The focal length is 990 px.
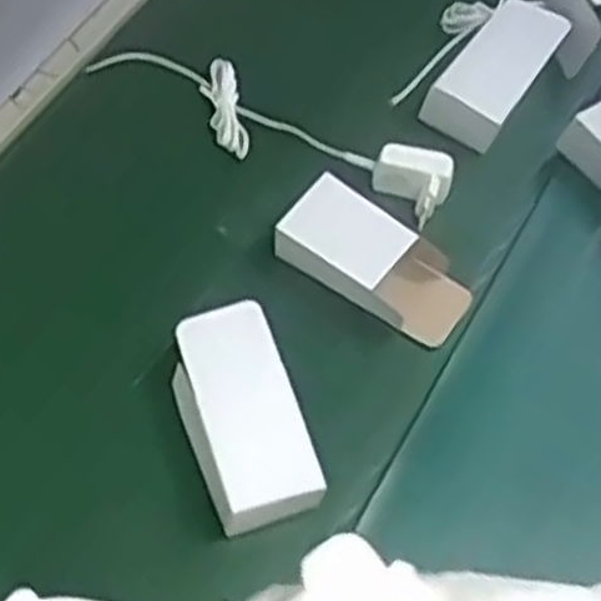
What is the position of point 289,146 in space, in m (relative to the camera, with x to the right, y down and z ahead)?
(-0.009, -0.127, 0.817)

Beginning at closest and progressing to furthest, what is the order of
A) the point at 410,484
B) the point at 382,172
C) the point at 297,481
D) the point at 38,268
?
the point at 297,481, the point at 38,268, the point at 382,172, the point at 410,484

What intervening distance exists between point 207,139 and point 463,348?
27.3 cm

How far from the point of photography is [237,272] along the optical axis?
2.517 feet

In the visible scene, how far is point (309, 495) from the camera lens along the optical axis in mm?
645

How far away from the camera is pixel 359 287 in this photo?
726mm

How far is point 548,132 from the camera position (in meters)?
0.829

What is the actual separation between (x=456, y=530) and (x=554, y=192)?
314 mm

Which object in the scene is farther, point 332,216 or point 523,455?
point 523,455

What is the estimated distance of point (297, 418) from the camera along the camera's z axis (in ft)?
2.180

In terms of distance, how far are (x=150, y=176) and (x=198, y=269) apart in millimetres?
92

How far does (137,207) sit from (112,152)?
0.058m

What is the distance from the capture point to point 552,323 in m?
0.779

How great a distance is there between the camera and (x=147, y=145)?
81.7 centimetres

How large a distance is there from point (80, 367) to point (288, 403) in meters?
0.156

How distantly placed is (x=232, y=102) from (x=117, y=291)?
207mm

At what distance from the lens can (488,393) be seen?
822 millimetres

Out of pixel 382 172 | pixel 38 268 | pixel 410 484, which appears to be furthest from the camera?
pixel 410 484

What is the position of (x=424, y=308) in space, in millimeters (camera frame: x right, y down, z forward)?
(96, 6, 779)

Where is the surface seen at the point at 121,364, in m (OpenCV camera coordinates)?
(-0.128, 0.046, 0.707)

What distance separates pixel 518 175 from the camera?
0.838 meters

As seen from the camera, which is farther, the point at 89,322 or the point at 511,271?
the point at 511,271

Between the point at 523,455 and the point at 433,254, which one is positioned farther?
the point at 523,455
